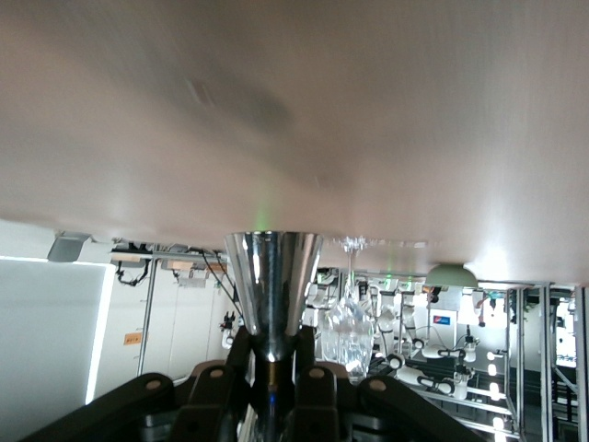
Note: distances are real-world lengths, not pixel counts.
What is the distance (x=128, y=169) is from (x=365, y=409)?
0.680 ft

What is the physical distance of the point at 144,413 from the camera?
102 mm

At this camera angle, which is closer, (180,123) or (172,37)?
(172,37)

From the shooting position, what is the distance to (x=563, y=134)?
133mm

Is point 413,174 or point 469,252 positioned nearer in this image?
point 413,174

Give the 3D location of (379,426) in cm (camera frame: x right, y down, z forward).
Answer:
(2.4, 6.0, 10.4)

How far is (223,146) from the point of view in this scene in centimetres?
17.7

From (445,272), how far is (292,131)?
85.8 cm

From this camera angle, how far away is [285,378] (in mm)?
132

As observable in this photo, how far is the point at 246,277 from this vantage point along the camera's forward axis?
13.4 cm

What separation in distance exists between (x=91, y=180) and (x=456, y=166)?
256mm

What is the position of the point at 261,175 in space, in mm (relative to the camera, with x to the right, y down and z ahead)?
(-22, -31, 222)

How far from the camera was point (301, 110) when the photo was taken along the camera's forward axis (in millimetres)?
131

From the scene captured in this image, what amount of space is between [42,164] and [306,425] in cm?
24.6

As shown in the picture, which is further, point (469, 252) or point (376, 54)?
point (469, 252)

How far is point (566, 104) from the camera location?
11.2 centimetres

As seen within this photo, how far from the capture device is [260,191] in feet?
0.884

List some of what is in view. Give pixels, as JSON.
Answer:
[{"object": "glass", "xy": [347, 334]}]
